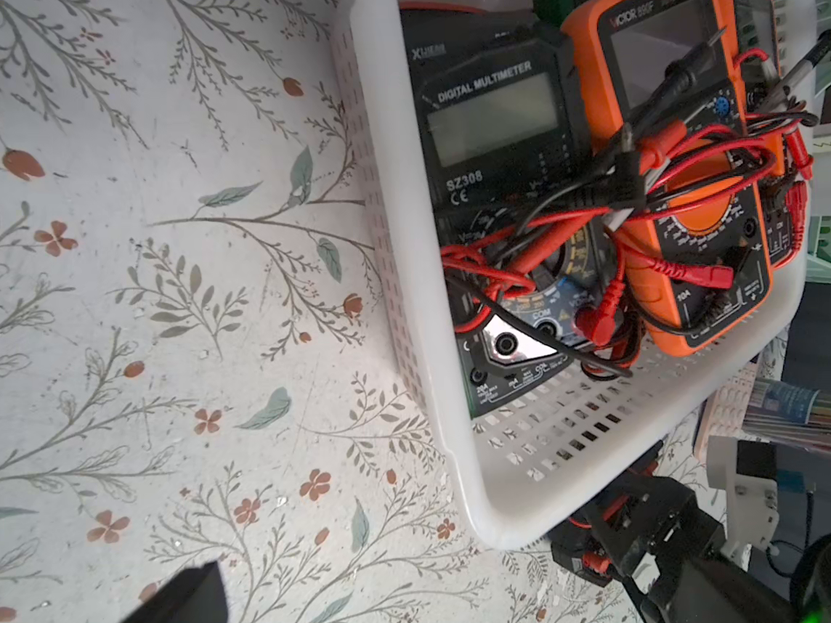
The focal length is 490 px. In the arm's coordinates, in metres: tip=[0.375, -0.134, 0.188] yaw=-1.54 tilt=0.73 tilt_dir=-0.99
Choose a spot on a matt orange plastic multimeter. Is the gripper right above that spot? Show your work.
Matt orange plastic multimeter: pixel (657, 16)
Where the gripper would land: (224, 394)
Offset right in the image ≈ 0.168 m
Offset up in the image ≈ 0.163 m
Image right, in the arm's axes = (cos(yaw), sin(yaw)) = (cos(-1.54), sin(-1.54)) = (0.031, -1.000)
Image up, in the arm's axes = (-sin(yaw), cos(yaw)) = (1.000, 0.031)
Move = offset right × image right + offset up × image up = 0.168 × (0.031, -1.000) + 0.163 × (1.000, 0.031) = (0.168, -0.163) m
Goal = tip + move = (0.375, -0.134) + (0.168, -0.163) = (0.543, -0.297) m
Length of the move = √(0.168² + (-0.163)²) = 0.234 m
Lined up (within 0.02 m)? 0.234 ≥ 0.02, so no
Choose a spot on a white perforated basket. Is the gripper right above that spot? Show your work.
White perforated basket: pixel (530, 475)
Where the gripper would land: (224, 394)
Offset right in the image ≈ 0.123 m
Offset up in the image ≈ -0.042 m
Image right, in the arm's axes = (cos(yaw), sin(yaw)) = (cos(-1.54), sin(-1.54)) = (0.031, -1.000)
Image up, in the arm's axes = (-sin(yaw), cos(yaw)) = (1.000, 0.031)
Move = offset right × image right + offset up × image up = 0.123 × (0.031, -1.000) + (-0.042) × (1.000, 0.031) = (-0.038, -0.124) m
Goal = tip + move = (0.375, -0.134) + (-0.038, -0.124) = (0.337, -0.258) m
Length of the move = √((-0.038)² + (-0.124)²) = 0.130 m
Lined up (within 0.02 m)? 0.130 ≥ 0.02, so no
